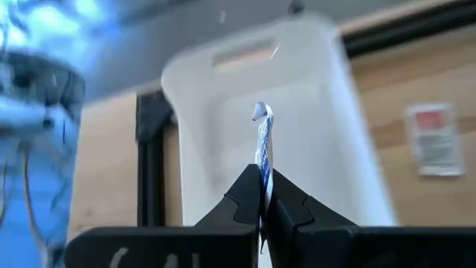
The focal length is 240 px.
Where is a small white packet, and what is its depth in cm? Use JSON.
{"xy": [432, 126], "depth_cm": 20.6}
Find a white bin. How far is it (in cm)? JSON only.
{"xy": [278, 64], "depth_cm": 22.2}
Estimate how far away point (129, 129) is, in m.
0.304
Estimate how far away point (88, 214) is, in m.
0.283
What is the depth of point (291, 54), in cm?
21.0
